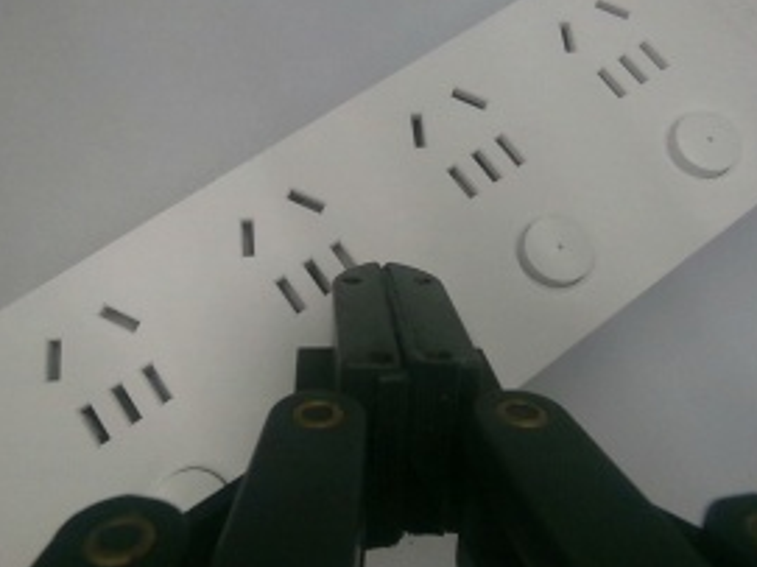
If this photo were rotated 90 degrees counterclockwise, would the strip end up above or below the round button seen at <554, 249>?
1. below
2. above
1
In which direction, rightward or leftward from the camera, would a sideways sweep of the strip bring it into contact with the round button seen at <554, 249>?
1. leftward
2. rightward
2
